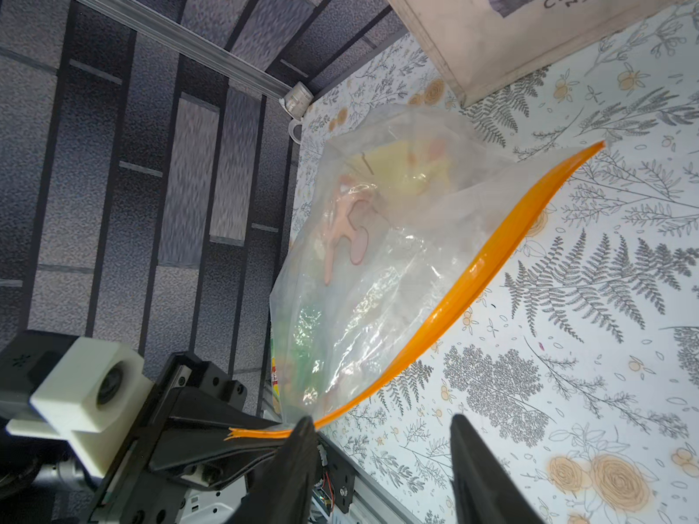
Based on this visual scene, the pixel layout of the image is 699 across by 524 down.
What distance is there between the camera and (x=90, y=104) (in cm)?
61.6

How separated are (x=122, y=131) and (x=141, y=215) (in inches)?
6.19

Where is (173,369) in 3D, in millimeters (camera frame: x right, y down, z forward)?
(-124, 71, 222)

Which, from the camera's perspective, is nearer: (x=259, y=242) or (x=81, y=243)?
(x=81, y=243)

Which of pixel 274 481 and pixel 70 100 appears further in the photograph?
pixel 70 100

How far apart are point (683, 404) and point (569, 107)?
0.272m

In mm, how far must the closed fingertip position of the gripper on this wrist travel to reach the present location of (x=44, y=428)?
168

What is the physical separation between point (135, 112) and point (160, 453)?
27.25 inches

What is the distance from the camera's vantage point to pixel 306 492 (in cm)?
8.5

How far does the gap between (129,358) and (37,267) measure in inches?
23.72

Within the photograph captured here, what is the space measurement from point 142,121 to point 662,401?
2.937 feet

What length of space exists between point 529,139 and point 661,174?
0.127 m

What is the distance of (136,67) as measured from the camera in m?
0.654

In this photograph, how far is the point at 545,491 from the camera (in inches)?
10.50

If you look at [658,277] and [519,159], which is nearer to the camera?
[658,277]

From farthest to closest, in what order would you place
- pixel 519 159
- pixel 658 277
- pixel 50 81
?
pixel 50 81 → pixel 519 159 → pixel 658 277

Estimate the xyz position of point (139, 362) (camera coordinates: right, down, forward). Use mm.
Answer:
(-113, 51, 172)

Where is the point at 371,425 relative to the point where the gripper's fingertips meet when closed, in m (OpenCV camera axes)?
(0.027, 0.194, 0.375)

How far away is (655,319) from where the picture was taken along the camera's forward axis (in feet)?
0.717

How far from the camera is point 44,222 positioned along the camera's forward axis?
22.98 inches

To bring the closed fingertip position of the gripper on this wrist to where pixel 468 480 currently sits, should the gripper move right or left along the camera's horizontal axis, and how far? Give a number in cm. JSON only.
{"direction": "right", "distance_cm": 2.1}

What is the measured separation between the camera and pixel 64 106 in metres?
0.597

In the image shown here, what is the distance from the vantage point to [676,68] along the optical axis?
0.225 meters

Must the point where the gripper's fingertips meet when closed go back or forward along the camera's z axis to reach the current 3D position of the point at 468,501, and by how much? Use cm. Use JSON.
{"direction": "back", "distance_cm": 1.9}

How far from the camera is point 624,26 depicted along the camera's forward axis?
0.258 meters

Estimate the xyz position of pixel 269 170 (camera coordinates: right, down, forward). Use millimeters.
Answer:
(-208, -230, 817)

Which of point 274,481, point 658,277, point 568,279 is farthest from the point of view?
point 568,279
